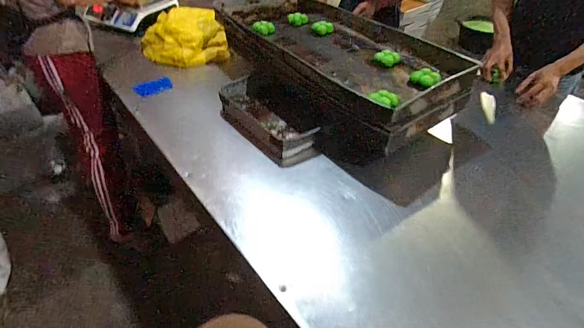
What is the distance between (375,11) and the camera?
1.597 m

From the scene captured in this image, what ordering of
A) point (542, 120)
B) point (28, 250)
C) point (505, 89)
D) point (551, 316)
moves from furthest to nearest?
point (28, 250), point (505, 89), point (542, 120), point (551, 316)

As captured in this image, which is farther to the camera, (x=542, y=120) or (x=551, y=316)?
(x=542, y=120)

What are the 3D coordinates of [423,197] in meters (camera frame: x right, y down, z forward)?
(0.325, 0.083, 0.842)

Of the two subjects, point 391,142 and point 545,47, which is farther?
point 545,47

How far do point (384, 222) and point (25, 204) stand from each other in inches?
73.21

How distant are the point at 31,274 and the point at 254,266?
1499mm

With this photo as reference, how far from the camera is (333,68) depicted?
3.416 ft

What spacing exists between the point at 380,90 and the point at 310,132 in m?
0.221

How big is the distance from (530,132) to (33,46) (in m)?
1.762

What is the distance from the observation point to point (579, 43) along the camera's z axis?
119.2 centimetres

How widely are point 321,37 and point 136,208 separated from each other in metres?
1.135

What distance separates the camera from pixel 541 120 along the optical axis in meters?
1.098

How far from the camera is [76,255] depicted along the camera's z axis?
1709 millimetres

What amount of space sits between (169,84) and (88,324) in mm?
1139

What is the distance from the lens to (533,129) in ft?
3.525

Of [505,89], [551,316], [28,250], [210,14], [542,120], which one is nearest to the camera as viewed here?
[551,316]

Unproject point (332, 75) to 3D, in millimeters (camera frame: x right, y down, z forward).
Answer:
(120, -262, 1000)

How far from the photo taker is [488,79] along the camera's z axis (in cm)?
128.0

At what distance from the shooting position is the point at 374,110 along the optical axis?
0.843m

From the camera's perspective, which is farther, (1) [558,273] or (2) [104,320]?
(2) [104,320]

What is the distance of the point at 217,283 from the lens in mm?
1500

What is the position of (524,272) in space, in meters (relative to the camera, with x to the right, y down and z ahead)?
(0.494, 0.230, 0.722)
